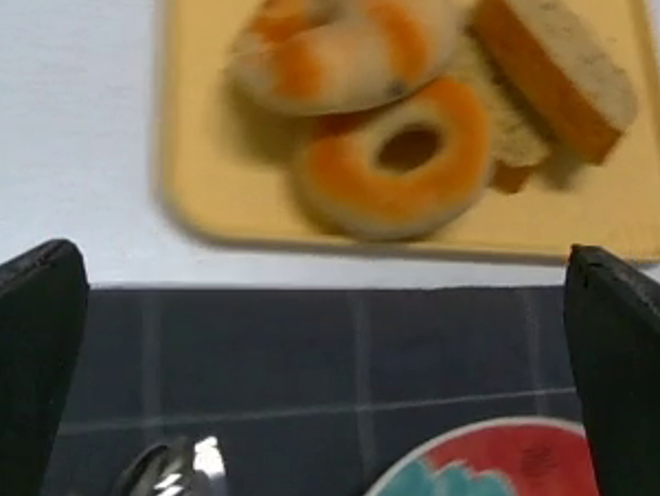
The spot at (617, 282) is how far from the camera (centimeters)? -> 12.0 cm
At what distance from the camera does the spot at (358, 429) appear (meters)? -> 0.408 m
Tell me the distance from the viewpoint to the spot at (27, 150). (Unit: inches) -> 15.7 in
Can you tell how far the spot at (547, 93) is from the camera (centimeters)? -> 44.6 cm
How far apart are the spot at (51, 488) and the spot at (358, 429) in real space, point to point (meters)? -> 0.135 m
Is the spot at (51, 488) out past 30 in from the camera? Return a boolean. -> False
